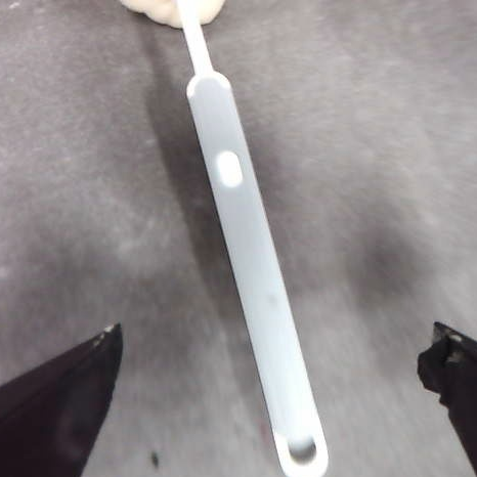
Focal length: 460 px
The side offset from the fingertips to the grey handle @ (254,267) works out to 9 mm left.
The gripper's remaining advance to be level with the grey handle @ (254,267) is 57 mm.
